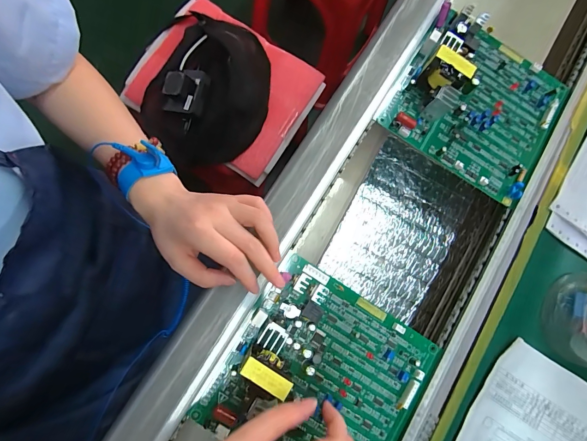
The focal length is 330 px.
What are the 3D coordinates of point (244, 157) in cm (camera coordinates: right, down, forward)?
(-9.0, -11.7, 61.5)

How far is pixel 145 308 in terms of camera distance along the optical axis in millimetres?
415

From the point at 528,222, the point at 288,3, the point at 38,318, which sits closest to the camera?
the point at 38,318

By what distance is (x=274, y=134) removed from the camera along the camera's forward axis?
61.8 centimetres

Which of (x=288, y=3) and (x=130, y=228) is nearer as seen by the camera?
(x=130, y=228)

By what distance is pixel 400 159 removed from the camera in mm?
460

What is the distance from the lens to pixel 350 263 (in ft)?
1.412

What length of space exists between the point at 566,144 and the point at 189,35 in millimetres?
600

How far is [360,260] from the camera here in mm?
433

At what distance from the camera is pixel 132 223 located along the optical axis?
1.310ft

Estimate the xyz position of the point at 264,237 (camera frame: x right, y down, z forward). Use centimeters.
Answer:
(-2.4, 1.4, 27.7)

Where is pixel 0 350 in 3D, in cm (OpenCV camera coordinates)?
(-21.4, 9.5, 24.4)

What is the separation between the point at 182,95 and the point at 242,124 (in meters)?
0.110

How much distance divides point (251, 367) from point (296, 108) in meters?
0.493

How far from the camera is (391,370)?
1.054ft

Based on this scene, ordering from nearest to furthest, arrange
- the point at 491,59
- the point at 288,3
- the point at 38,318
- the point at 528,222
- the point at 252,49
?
the point at 38,318, the point at 528,222, the point at 491,59, the point at 252,49, the point at 288,3

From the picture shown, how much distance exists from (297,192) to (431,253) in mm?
229

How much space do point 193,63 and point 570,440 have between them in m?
0.719

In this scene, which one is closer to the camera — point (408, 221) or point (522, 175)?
point (522, 175)

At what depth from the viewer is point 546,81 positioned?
1.265 feet

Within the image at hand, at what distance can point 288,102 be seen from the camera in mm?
625

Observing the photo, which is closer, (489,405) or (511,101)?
(489,405)

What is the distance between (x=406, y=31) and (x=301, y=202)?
23.5 cm
